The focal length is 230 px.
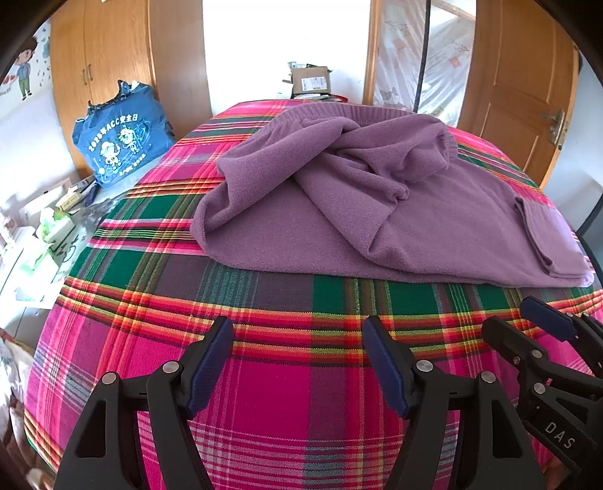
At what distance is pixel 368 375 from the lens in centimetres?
10.6

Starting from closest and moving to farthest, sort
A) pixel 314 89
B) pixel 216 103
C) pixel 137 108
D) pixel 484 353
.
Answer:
pixel 484 353
pixel 137 108
pixel 314 89
pixel 216 103

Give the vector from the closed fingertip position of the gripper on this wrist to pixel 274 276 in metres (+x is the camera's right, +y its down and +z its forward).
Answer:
(-0.016, -0.024, 0.015)

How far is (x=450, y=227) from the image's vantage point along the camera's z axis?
0.541 feet

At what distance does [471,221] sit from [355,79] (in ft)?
4.325

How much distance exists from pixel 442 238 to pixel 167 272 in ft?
0.677

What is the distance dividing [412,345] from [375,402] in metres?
0.039

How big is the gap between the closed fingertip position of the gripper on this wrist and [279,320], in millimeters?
12

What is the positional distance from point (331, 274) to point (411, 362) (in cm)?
7.8

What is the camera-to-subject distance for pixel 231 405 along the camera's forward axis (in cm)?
9.5

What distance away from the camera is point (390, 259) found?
0.134 metres

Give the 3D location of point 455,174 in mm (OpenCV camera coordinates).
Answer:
(182, -100, 216)

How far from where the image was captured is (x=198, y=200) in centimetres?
19.9

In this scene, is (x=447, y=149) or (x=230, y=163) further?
(x=447, y=149)

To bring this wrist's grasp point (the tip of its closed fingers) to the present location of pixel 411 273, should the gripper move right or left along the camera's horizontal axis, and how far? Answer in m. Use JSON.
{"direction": "right", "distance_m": 0.074}

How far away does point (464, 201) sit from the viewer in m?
0.191

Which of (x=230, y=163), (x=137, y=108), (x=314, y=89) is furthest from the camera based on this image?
(x=314, y=89)

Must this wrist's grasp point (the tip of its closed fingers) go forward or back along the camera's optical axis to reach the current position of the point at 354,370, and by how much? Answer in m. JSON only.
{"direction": "back", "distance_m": 0.023}

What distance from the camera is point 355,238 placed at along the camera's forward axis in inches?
5.57

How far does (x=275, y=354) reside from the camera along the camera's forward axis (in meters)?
0.113

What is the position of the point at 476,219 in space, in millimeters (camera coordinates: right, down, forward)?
(167, -38, 173)

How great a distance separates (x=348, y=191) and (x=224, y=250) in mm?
103

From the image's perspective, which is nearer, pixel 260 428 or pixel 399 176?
pixel 260 428

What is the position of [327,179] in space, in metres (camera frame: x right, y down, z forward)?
(0.022, -0.066, 0.182)

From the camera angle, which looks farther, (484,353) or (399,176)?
(399,176)

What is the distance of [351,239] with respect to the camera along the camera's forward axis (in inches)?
5.68

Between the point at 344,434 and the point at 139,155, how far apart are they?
748mm
